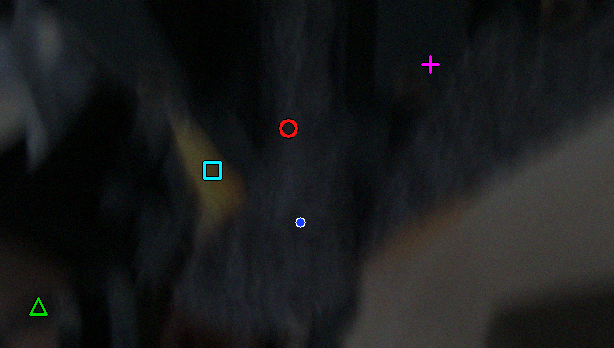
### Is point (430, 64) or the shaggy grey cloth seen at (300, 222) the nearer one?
point (430, 64)

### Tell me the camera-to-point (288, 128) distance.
8.4 cm

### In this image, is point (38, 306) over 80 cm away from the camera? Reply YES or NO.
NO

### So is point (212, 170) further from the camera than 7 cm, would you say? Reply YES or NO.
YES

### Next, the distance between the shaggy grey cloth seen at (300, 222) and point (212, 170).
5.0 cm

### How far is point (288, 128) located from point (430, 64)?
3.0 cm

